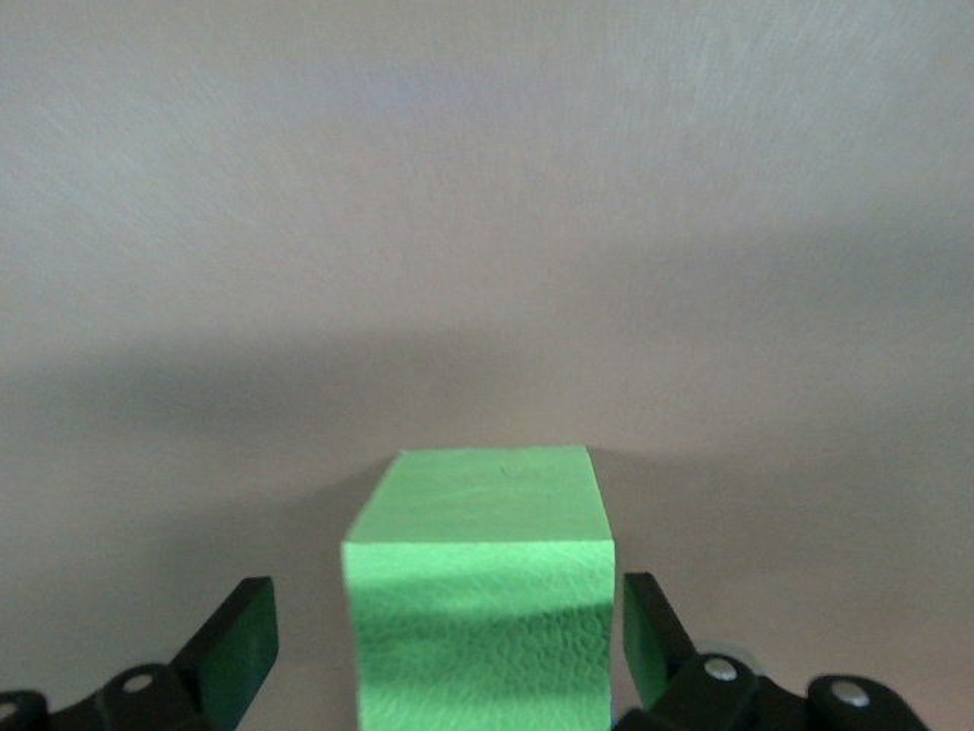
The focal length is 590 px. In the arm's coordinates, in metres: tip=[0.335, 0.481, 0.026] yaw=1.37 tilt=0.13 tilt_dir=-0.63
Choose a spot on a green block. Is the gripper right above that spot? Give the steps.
Green block: pixel (478, 555)
Spot straight below the gripper: (451, 582)
Gap right in the image ≈ 0.010 m
Gap up in the image ≈ 0.029 m
Image right, in the arm's axes = (cos(yaw), sin(yaw)) = (cos(1.37), sin(1.37)) = (0.199, 0.980)
Image up, in the arm's axes = (-sin(yaw), cos(yaw)) = (-0.980, 0.199)
Move = gap right × image right + gap up × image up = 0.010 × (0.199, 0.980) + 0.029 × (-0.980, 0.199) = (-0.026, 0.016) m
New position = tip + move = (0.335, 0.481) + (-0.026, 0.016) = (0.309, 0.497) m
Distance to move = √((-0.026)² + 0.016²) = 0.031 m
Lined up (within 0.02 m)? 0.031 ≥ 0.02, so no
